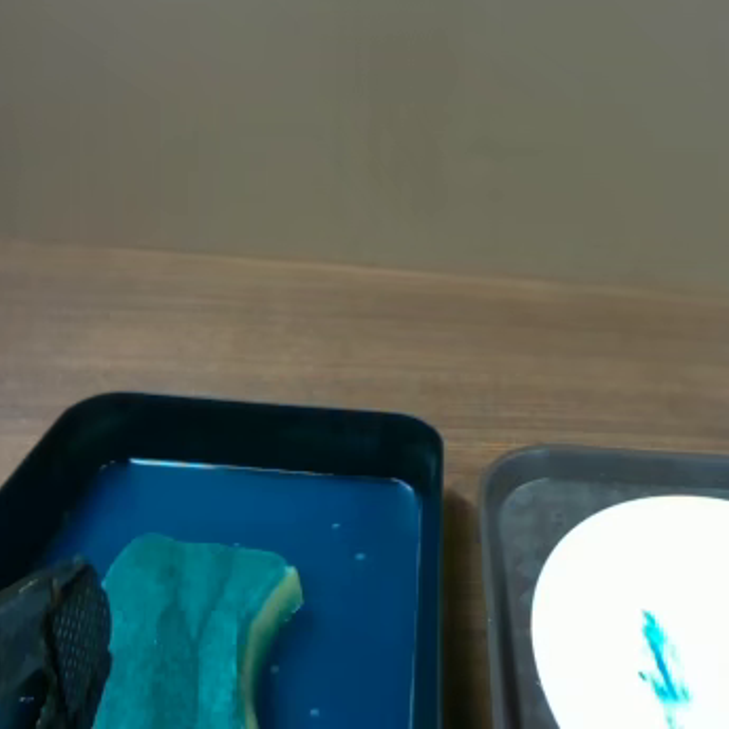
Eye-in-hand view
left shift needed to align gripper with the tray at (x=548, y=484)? No.
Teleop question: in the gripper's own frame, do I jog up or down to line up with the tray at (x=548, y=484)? Down.
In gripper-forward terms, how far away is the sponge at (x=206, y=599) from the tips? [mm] 116 millimeters.
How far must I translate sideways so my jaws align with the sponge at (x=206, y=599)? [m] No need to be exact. Left 0.09 meters.
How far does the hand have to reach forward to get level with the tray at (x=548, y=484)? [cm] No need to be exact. 23 centimeters.
